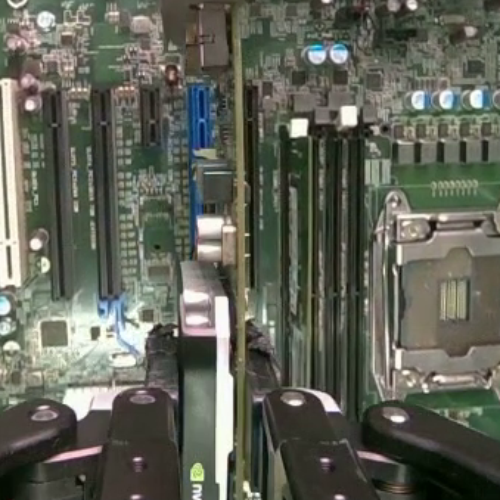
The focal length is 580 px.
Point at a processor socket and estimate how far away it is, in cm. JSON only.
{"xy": [453, 270], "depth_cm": 26.2}
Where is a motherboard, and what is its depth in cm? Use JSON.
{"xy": [440, 134], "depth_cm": 25.8}
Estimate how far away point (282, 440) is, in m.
0.093
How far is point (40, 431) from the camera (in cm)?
9.5
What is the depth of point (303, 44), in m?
0.251
